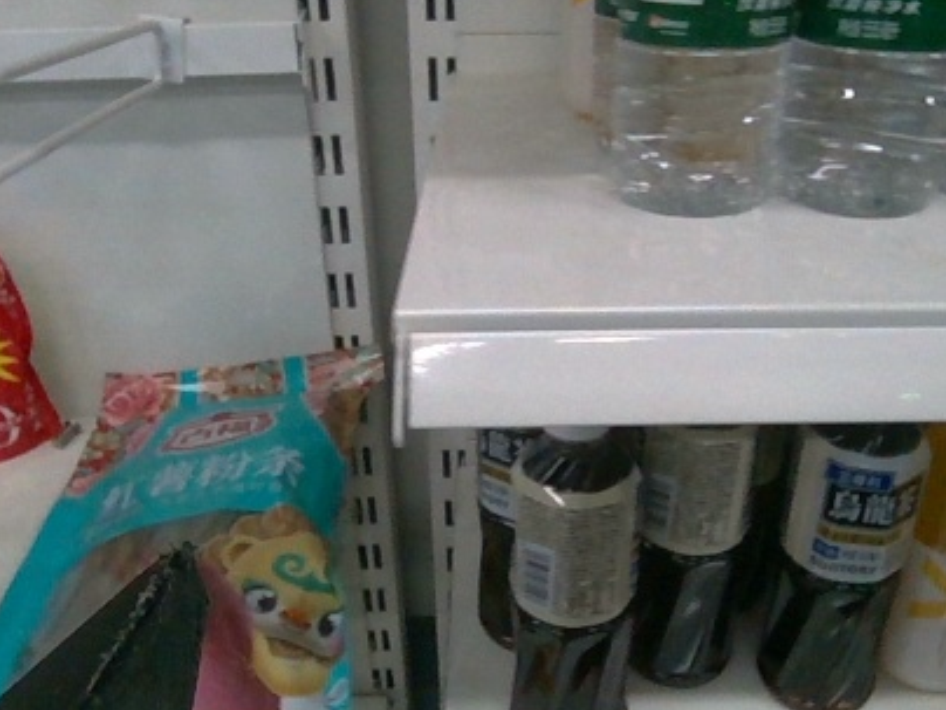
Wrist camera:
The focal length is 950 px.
| axial distance tip to the teal snack bag at pixel (235, 589) | 27.7 cm |
| lateral correction for the teal snack bag at pixel (235, 589) | left 13.9 cm |
